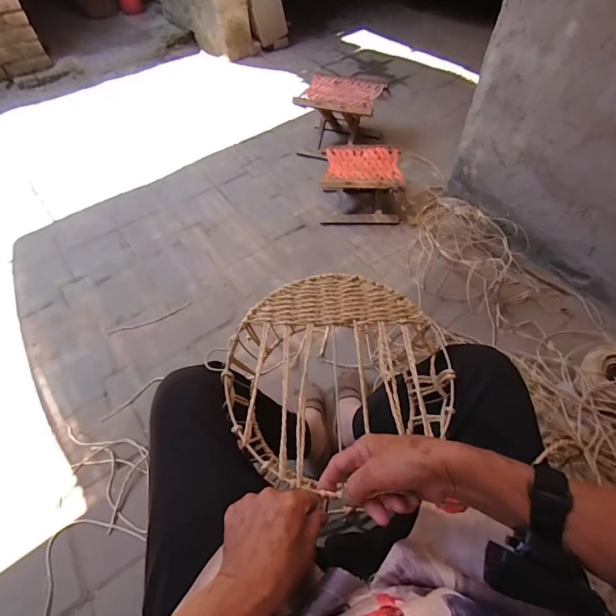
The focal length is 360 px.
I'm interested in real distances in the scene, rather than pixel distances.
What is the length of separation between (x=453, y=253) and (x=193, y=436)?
1.094 metres

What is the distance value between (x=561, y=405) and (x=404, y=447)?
0.790 m

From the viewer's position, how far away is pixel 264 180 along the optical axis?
5.100 feet

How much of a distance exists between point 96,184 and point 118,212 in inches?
14.50

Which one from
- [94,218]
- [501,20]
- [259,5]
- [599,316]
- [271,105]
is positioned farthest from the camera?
[259,5]

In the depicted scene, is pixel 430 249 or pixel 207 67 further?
pixel 207 67

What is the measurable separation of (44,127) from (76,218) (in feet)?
2.794

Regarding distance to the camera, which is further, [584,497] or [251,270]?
[251,270]

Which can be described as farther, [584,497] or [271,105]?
[271,105]

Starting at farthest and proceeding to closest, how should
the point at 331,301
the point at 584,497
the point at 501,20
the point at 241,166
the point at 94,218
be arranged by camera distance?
the point at 241,166 > the point at 94,218 > the point at 501,20 > the point at 331,301 > the point at 584,497

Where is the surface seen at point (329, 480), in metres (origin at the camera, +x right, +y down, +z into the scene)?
(0.023, 0.185, 0.391)

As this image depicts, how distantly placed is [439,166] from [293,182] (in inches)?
24.89

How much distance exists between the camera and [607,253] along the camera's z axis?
1051 millimetres

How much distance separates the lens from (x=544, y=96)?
94.6 cm

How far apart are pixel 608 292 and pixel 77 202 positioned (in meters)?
1.999

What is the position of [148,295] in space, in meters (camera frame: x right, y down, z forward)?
(-0.517, -0.039, 1.177)

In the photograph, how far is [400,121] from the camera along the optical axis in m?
1.699

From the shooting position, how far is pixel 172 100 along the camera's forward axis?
207.2 centimetres

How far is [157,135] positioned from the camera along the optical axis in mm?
1880

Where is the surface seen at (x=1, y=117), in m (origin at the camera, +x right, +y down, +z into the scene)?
(-1.606, -1.002, 1.911)

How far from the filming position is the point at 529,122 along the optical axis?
101.7cm

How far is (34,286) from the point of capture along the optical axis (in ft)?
3.971

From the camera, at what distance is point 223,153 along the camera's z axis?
163.6 centimetres
